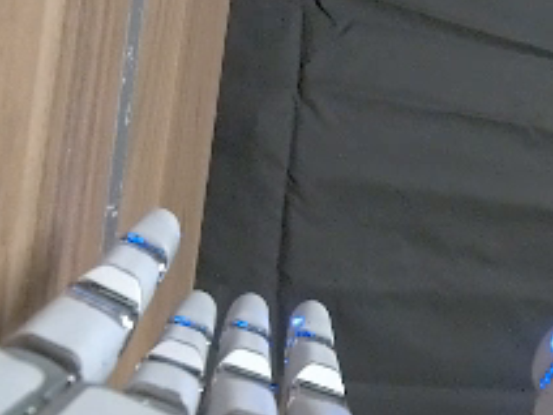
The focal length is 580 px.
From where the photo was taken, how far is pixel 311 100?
0.629 metres

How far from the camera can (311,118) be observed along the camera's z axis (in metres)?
0.627

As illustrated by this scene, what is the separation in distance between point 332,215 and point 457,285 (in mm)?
167

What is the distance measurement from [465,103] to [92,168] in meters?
0.519

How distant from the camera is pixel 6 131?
0.553ft

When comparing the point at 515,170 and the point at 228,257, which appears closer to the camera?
the point at 228,257

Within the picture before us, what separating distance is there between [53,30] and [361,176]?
0.469 metres

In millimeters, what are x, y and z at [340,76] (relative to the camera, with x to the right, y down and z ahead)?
(73, -126, 636)

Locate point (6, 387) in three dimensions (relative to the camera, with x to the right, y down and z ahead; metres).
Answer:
(-0.031, 0.020, 0.071)

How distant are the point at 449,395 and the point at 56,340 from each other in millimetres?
618

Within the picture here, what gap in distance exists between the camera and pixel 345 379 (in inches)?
24.17

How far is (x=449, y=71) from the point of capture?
0.657m

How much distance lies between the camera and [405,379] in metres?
0.625

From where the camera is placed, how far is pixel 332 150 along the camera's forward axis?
2.063ft

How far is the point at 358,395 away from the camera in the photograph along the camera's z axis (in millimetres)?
616

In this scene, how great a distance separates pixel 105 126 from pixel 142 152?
57 millimetres

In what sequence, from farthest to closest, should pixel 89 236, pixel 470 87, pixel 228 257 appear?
pixel 470 87
pixel 228 257
pixel 89 236

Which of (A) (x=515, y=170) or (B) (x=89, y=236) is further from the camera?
(A) (x=515, y=170)

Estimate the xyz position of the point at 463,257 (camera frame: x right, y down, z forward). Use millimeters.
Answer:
(219, 54, 645)

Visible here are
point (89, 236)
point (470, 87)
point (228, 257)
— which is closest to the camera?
point (89, 236)

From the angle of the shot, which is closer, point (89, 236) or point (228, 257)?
point (89, 236)

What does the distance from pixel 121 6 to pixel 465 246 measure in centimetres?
49.7

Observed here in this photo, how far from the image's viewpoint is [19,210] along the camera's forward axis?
0.181 m
